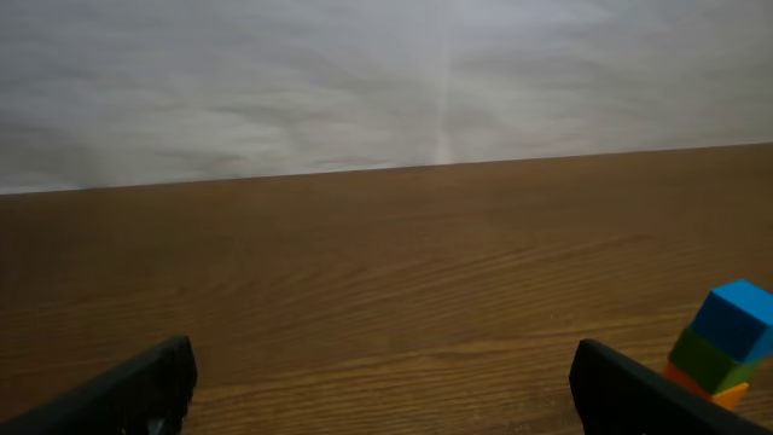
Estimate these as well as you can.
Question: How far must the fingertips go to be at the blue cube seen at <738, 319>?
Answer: approx. 21.4 centimetres

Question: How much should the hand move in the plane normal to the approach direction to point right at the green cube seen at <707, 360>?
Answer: right by 17.9 centimetres / down by 9.1 centimetres

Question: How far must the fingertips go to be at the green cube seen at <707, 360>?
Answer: approx. 22.0 centimetres

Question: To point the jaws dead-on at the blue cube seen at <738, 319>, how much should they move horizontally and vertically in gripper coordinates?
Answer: right by 18.4 centimetres / down by 6.1 centimetres

